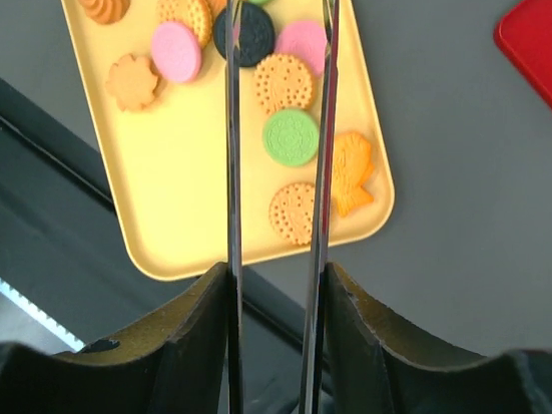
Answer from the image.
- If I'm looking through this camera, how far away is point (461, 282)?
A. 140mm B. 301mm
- B
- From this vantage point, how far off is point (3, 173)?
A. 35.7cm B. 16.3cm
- A
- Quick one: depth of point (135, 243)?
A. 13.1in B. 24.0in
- A
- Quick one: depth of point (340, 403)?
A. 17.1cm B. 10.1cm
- B
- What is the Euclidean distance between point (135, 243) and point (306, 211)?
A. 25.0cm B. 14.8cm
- B
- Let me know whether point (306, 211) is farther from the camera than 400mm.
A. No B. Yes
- A
